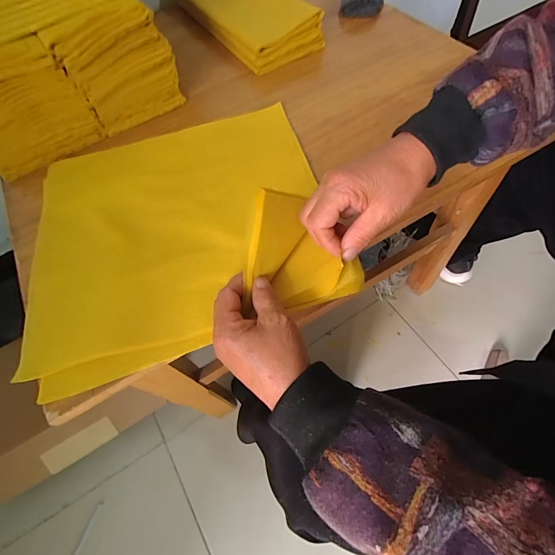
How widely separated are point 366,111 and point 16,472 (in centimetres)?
86.3

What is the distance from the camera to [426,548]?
0.554 ft

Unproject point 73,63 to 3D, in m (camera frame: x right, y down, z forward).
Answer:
(-0.236, -0.247, 0.382)

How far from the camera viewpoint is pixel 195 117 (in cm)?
46.7

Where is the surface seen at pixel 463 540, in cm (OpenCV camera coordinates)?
(10.2, 14.4, 17.4)

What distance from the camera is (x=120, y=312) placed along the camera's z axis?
307 mm

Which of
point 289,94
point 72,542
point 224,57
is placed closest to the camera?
point 289,94

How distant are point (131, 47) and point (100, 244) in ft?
0.82

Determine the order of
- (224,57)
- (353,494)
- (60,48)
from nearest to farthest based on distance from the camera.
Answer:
(353,494) < (60,48) < (224,57)

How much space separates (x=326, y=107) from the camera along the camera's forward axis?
0.44 metres

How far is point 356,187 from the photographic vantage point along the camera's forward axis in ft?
0.85

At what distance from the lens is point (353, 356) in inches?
29.14

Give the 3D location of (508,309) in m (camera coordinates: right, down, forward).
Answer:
(0.529, 0.074, 0.735)

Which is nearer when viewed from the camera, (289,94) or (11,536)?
(289,94)

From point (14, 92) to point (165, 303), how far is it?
30.3 cm

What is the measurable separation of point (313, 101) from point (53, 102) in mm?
326

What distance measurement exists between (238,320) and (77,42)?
0.37 meters

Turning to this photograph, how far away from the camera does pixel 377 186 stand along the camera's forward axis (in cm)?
25.6

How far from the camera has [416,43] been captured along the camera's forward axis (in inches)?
19.61

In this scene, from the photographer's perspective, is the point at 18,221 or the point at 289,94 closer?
the point at 18,221

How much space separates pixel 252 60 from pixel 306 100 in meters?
0.11

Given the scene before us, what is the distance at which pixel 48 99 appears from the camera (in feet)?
1.29

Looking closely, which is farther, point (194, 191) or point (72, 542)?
point (72, 542)
